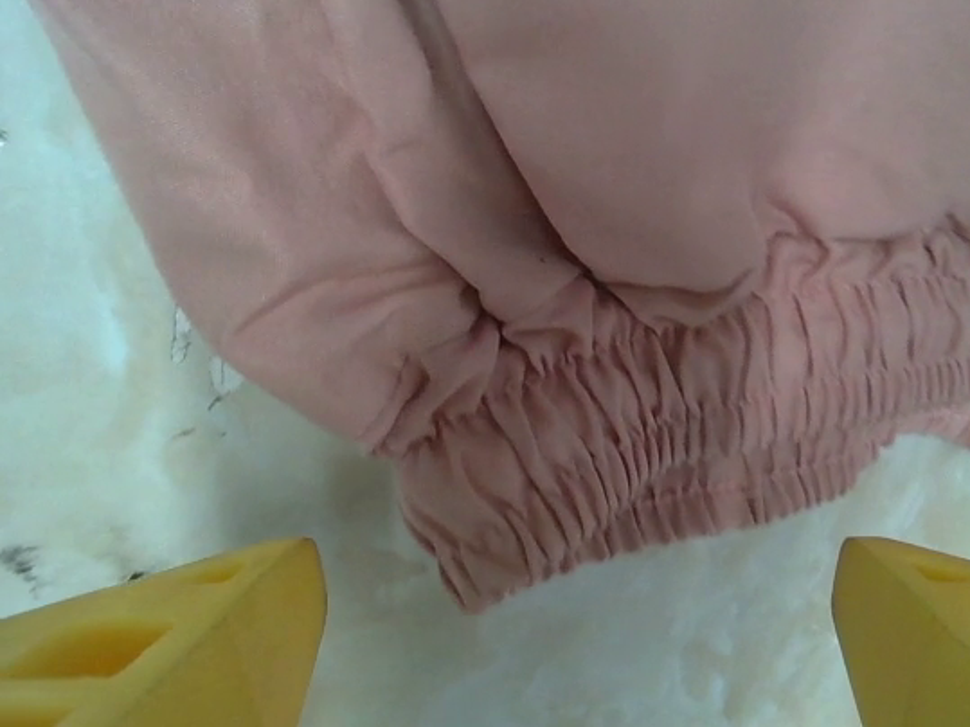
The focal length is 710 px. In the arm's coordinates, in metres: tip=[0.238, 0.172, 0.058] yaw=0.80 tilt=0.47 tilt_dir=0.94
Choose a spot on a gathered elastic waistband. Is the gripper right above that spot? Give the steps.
Gathered elastic waistband: at (720, 409)
Spot straight below the gripper: (507, 471)
Gap right in the picture ~ 0.043 m
Gap up in the picture ~ 0.000 m
Picture right, in the arm's axes = (cos(yaw), sin(yaw)) = (cos(0.80), sin(0.80)) = (0.697, 0.717)
Picture up, in the arm's axes = (-sin(yaw), cos(yaw)) = (-0.717, 0.697)
Move = gap right * picture right + gap up * picture up = 0.043 * (0.697, 0.717) + 0.000 * (-0.717, 0.697) = (0.030, 0.031) m
Target = tip + move = (0.238, 0.172) + (0.030, 0.031) = (0.268, 0.203) m
Distance to move = sqrt(0.030**2 + 0.031**2) = 0.043 m
Lined up (within 0.02 m)? 0.043 >= 0.02, so no
